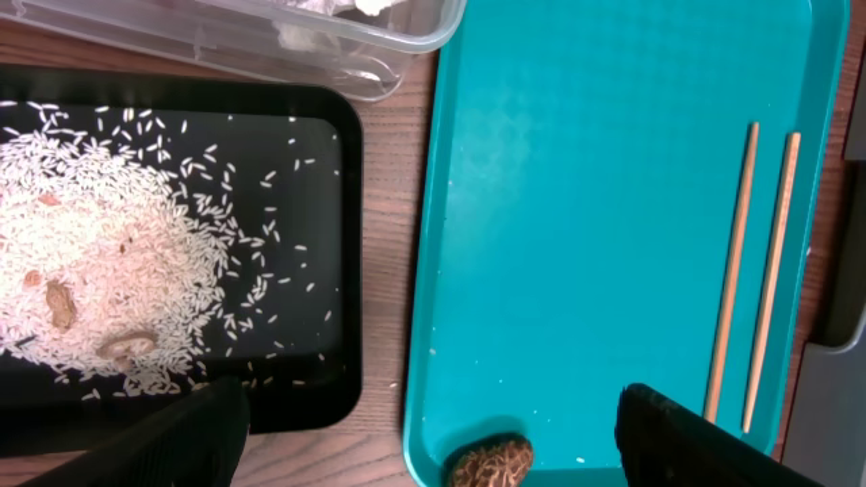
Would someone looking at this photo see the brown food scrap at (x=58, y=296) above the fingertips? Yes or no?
Yes
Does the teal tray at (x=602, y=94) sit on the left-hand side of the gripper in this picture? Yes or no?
No
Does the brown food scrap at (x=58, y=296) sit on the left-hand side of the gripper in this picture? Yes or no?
Yes
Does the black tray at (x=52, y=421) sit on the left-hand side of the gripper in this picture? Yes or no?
Yes
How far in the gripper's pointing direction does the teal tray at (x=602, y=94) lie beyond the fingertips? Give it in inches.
9.7 in
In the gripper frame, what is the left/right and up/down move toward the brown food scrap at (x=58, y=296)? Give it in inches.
Left: 8.0 in, down: 2.3 in
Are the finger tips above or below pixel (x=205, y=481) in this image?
Above
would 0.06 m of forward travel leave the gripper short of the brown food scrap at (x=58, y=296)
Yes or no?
Yes
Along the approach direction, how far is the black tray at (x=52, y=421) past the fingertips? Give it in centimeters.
10.2 cm
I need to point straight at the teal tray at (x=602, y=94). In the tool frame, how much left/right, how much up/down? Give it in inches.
Right: 4.6 in, up: 1.3 in
